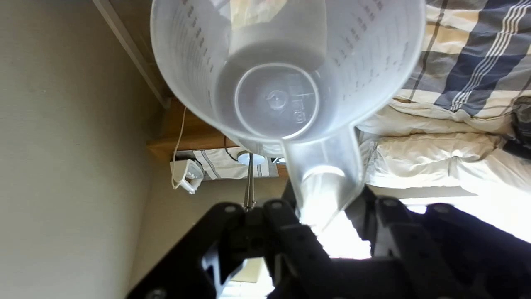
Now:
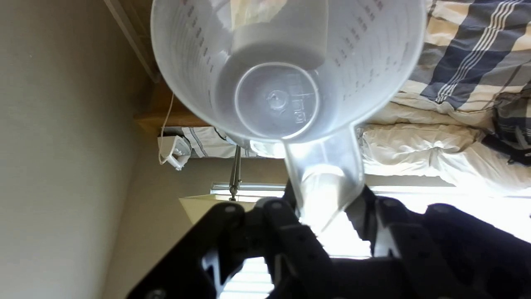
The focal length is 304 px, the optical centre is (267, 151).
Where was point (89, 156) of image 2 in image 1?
[103, 185]
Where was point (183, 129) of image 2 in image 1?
[195, 153]
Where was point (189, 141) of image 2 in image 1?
[201, 164]
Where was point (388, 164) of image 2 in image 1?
[406, 176]
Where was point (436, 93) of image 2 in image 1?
[450, 101]
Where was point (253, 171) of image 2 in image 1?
[266, 190]
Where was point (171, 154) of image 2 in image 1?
[184, 178]
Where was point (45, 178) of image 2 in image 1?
[61, 209]
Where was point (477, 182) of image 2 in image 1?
[502, 190]
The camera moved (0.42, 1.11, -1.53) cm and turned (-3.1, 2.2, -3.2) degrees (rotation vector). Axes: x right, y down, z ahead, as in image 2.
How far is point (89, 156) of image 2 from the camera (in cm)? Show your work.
Same point in image 1: (103, 185)
Lens distortion: small
Without the rotation = (103, 185) rotated by (3.1, -2.2, 3.2) degrees = (87, 159)
Parallax in y = 159 - 156 = 3 px, too small to triangulate
Depth by eye ≈ 131.1 cm
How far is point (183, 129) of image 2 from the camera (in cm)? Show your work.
Same point in image 1: (195, 153)
Lens distortion: small
Without the rotation = (195, 153) rotated by (3.1, -2.2, 3.2) degrees = (183, 132)
Parallax in y = 132 - 129 = 3 px, too small to triangulate
Depth by eye ≈ 135.8 cm
